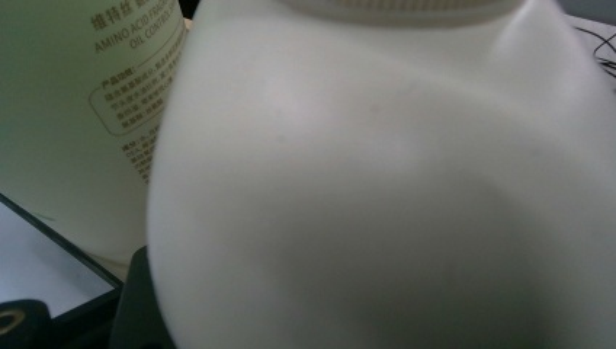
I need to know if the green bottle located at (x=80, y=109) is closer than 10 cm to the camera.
Yes.

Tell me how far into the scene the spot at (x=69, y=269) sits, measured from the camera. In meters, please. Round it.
0.20

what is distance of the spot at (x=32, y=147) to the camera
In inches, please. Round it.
3

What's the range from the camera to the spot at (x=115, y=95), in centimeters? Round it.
8

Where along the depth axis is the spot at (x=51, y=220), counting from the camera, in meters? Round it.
0.10

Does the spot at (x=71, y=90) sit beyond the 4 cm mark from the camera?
Yes.

